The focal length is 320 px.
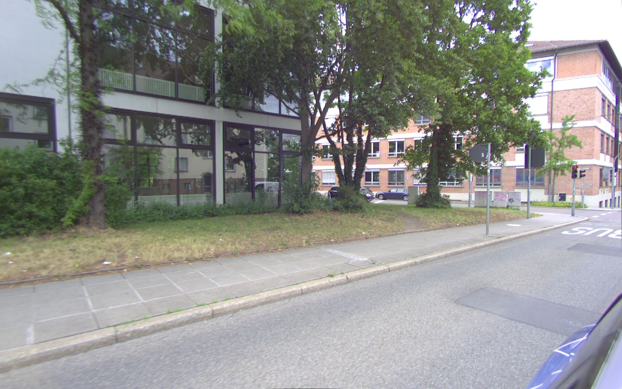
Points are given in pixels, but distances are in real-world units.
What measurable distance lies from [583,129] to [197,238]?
3973 centimetres

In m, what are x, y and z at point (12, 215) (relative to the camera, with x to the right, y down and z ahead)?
(-5.85, 0.48, 6.40)

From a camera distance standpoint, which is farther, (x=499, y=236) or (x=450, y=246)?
(x=499, y=236)

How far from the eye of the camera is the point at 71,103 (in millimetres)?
6682

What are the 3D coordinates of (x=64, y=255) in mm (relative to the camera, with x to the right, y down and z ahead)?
(-3946, 1016, 5240)

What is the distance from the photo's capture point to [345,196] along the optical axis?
46.1 feet

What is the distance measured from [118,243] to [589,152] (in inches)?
1619

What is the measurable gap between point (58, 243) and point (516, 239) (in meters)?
12.2

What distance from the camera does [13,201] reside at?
6.38 meters

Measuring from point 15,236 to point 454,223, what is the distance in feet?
43.5

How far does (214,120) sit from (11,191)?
7.05 metres

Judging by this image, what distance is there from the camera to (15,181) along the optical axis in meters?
6.54

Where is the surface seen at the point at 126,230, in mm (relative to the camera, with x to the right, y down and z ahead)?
(-4245, 897, 7563)

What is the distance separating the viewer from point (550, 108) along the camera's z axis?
1312 inches

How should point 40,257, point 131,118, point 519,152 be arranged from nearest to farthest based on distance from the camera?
1. point 40,257
2. point 131,118
3. point 519,152

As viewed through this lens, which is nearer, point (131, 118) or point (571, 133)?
point (131, 118)

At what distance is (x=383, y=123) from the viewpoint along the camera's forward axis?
10.5m

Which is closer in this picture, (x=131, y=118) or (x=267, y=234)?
(x=267, y=234)

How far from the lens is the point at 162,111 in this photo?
36.7ft

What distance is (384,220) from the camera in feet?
37.6

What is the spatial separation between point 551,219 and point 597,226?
1819mm

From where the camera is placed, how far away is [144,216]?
10343 mm

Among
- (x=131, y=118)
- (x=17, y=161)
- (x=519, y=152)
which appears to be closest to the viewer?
(x=17, y=161)
